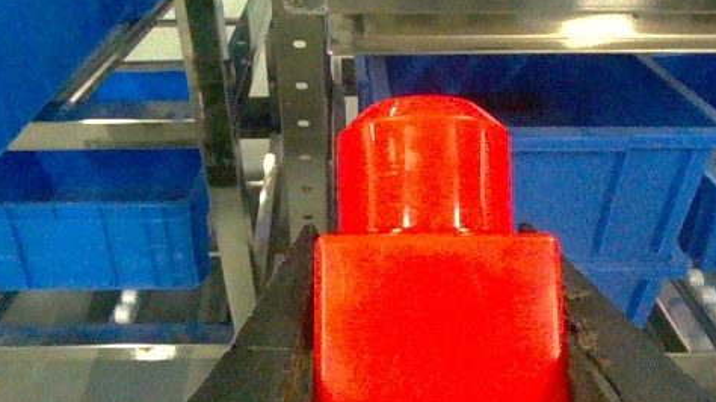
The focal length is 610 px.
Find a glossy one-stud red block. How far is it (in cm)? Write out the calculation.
Position in the image: (444, 390)
Edges: (316, 299), (562, 299)
Span in pixels = 562 − 316 = 246 px
Physical span ≈ 3.1 cm
Distance = focal length × physical span ÷ span in pixels = 610 × 3.1 ÷ 246 = 7.7 cm
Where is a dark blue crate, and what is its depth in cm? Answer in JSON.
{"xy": [612, 141], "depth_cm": 59.2}
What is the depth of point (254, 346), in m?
0.07
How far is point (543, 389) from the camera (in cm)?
7.4
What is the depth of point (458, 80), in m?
1.05
